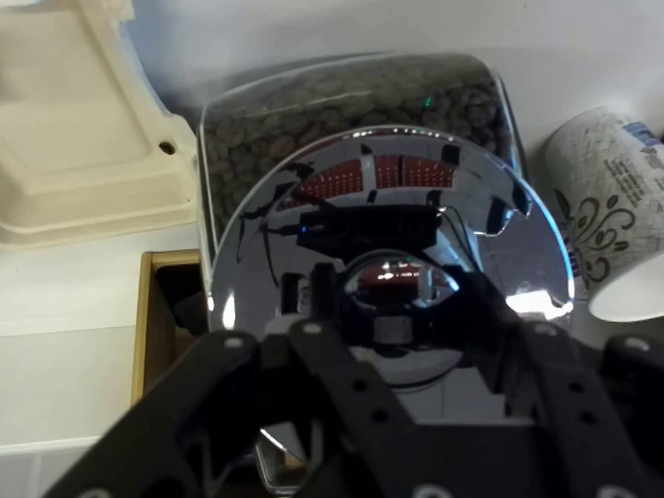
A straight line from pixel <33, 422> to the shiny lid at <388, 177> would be 0.413 m long.
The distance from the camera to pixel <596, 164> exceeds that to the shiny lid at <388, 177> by 0.134 m.
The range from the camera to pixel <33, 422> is 0.433 m.
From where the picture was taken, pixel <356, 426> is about 0.085 m away.
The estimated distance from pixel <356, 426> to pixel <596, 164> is 0.287 m.
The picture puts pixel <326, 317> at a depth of 0.134 m.
